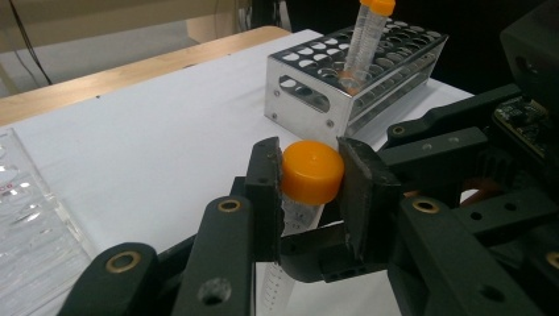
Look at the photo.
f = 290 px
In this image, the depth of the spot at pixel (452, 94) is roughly 16.1 inches.
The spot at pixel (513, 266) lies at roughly 2.9 inches from the camera.
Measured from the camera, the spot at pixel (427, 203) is 2.7 inches away.
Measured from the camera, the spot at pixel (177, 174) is 10.3 inches away.
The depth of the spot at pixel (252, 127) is 12.6 inches.
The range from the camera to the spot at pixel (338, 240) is 4.0 inches.
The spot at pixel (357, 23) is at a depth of 12.4 inches.
